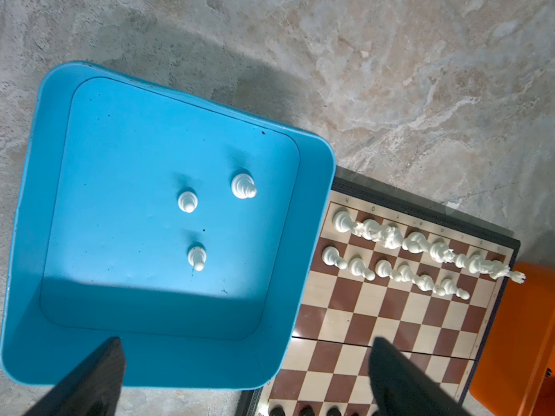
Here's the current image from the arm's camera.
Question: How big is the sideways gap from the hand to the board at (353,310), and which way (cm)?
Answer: right: 10.9 centimeters

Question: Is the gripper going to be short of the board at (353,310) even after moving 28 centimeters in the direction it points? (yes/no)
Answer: no

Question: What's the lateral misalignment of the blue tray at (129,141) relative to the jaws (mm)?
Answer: left: 85 millimeters

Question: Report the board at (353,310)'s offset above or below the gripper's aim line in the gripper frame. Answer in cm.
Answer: down: 13.3 centimeters

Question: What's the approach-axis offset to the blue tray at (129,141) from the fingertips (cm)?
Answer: 14.1 centimeters

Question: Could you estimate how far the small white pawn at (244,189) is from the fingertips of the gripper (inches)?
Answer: 5.3 inches

